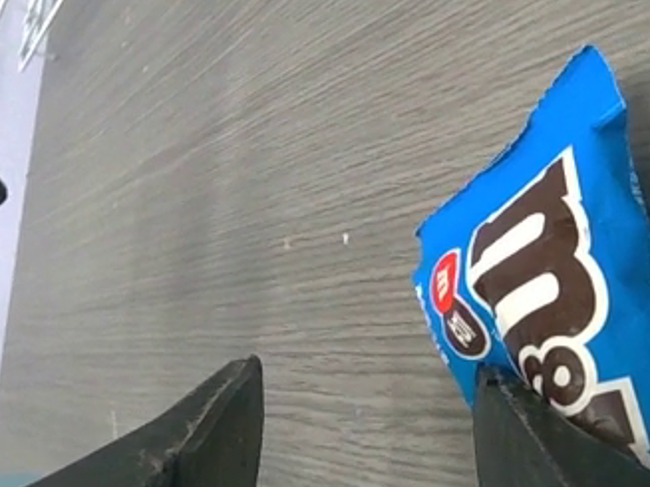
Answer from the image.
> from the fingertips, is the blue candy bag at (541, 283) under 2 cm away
no
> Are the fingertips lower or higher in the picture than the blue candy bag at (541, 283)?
lower
